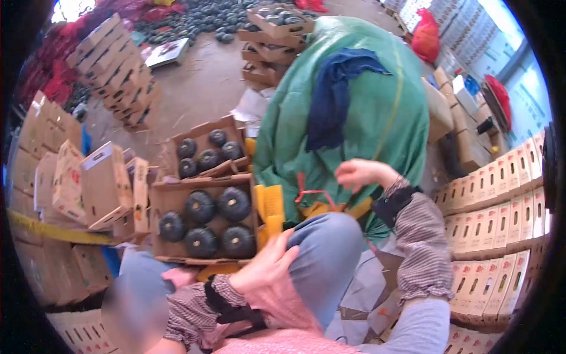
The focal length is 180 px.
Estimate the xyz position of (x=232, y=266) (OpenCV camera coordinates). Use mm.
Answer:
(-117, 238, 380)

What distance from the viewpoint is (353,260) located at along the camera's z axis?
0.350 meters

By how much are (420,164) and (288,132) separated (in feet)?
1.622

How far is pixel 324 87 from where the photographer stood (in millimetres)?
517

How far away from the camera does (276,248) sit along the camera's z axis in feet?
1.009

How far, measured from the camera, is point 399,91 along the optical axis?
1.478ft

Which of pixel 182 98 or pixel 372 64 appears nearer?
pixel 372 64

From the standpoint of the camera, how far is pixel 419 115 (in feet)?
1.488

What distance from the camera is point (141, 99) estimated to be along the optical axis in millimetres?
768

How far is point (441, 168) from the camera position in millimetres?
876

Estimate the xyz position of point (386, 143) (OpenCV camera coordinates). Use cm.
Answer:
(35.0, -8.0, 53.0)

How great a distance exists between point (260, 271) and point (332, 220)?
0.194 meters

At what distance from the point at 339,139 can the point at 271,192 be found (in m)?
0.304

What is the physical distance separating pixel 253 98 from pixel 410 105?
726mm

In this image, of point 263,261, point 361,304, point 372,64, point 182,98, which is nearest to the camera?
point 263,261

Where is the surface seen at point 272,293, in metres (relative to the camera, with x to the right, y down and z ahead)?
(-0.022, 0.306, 0.366)

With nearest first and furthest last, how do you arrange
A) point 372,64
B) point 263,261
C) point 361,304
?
point 263,261, point 372,64, point 361,304

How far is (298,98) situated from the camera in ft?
1.878

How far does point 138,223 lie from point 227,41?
136.3 cm

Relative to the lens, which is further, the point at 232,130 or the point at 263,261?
the point at 232,130

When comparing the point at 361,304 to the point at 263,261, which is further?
the point at 361,304

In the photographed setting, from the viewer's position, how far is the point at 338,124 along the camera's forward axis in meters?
0.576

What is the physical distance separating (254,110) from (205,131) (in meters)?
0.292
